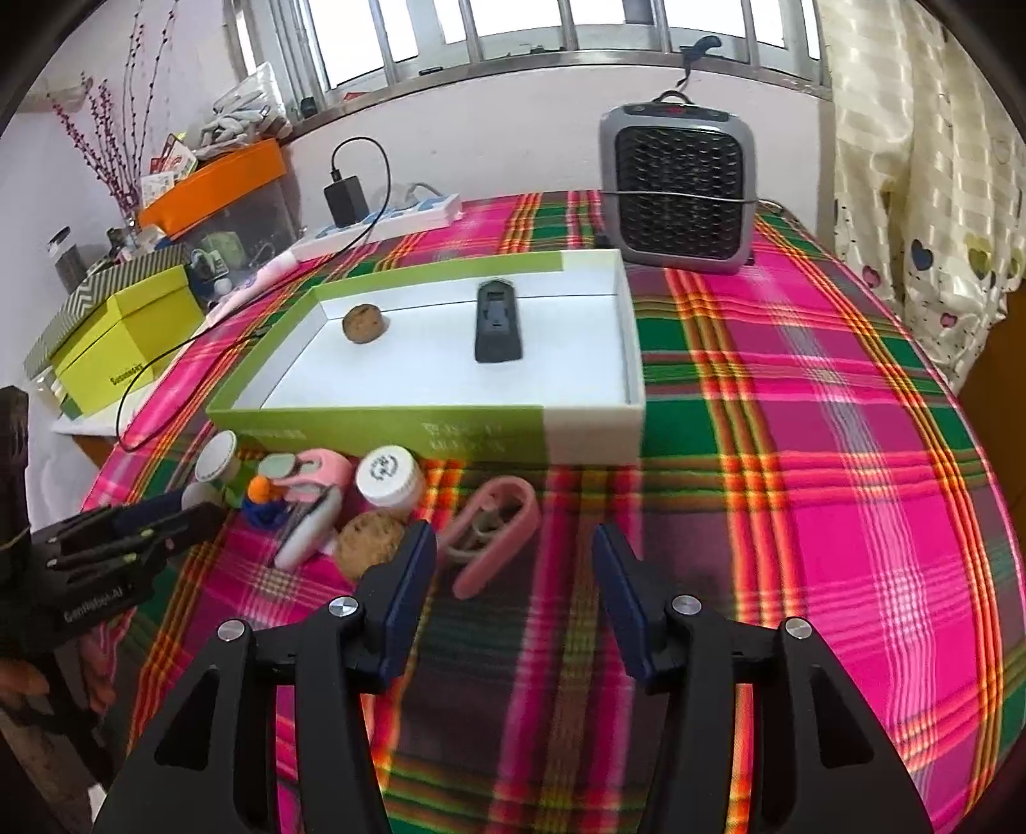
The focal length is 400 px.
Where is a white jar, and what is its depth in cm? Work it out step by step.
Pixel: (389, 478)
Edge pixels: (367, 504), (414, 457)
Span in the image = √((414 - 367)² + (504 - 457)²) = 66 px
Physical span ≈ 2.7 cm
Depth = focal length × physical span / span in the image = 400 × 2.7 / 66 = 16.4 cm
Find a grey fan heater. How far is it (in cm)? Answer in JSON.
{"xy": [676, 190], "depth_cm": 21.9}
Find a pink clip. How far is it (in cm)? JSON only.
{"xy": [494, 528], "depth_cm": 13.8}
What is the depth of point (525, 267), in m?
0.24
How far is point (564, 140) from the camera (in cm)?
45.7
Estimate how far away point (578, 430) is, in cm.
14.8
